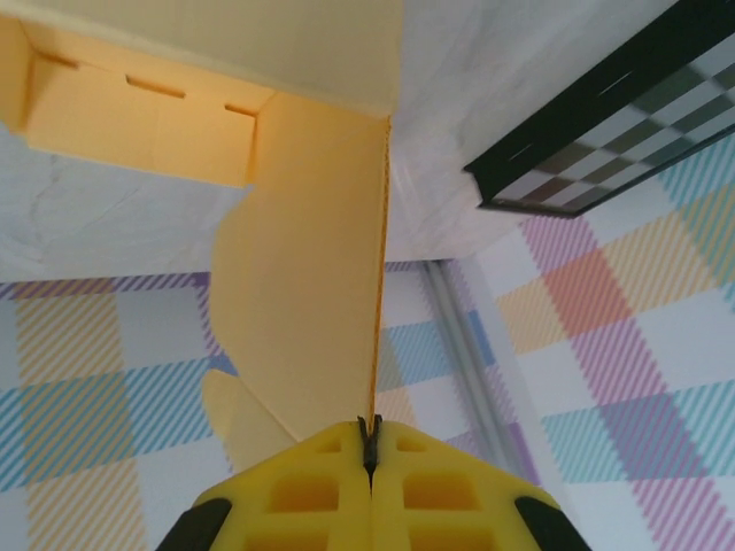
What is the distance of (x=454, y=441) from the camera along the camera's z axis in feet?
2.147

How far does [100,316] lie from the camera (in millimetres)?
478

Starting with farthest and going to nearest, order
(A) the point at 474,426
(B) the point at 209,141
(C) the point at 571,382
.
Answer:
(A) the point at 474,426
(C) the point at 571,382
(B) the point at 209,141

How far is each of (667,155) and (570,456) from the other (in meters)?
0.391

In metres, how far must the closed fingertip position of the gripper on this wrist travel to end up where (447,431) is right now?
0.605

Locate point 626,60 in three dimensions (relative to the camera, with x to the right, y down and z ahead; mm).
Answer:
(182, -149, 307)

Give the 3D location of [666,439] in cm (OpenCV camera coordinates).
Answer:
(33.6, 17.9, 49.3)

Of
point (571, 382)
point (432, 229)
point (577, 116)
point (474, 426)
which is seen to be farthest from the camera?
point (474, 426)

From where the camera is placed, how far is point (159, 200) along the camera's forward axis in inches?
13.00

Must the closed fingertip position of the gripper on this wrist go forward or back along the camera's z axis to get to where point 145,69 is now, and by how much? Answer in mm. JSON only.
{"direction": "forward", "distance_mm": 106}

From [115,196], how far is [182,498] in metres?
0.315

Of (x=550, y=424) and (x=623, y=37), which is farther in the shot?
(x=550, y=424)

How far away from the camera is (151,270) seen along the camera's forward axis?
1.428ft

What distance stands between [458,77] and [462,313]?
469 mm

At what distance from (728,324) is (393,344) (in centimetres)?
39.1

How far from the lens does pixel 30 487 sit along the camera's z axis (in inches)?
15.63

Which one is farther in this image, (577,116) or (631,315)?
(631,315)

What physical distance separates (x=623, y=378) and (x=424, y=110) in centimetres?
41.1

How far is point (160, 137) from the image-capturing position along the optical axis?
22.0cm

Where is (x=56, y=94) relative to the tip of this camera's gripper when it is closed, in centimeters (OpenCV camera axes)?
(-12.9, -11.1, 9.4)

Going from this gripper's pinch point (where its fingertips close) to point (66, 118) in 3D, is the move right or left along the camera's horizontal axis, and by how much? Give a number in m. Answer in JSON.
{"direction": "left", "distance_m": 0.128}

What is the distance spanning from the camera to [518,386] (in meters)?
0.650

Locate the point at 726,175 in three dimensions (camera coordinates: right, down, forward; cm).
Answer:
(35.0, -9.8, 43.0)

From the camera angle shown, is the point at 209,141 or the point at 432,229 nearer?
the point at 209,141

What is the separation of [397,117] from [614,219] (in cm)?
33.5

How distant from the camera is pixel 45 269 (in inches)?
14.88

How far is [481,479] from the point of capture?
0.066 m
